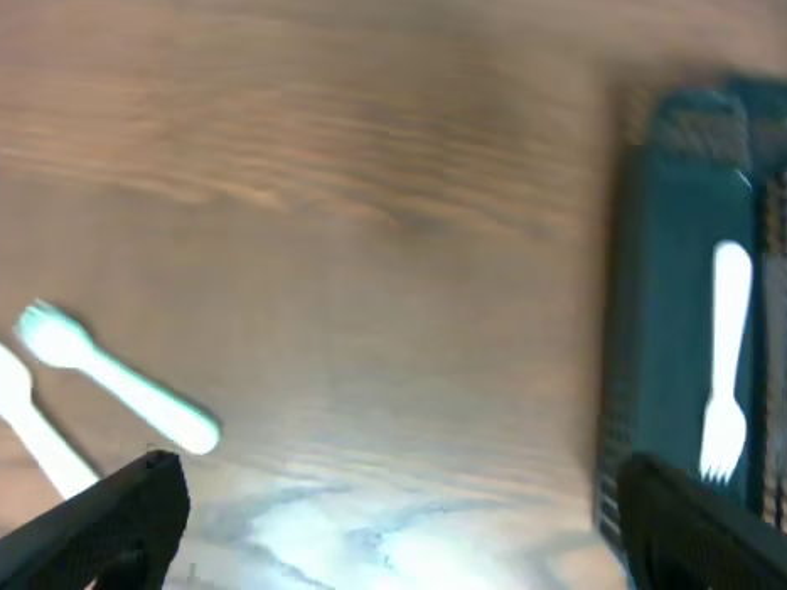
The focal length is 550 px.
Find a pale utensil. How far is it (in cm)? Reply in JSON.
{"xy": [54, 336], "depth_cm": 36.4}
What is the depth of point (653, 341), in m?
0.38
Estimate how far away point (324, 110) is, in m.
0.39
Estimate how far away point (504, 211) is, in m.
0.39
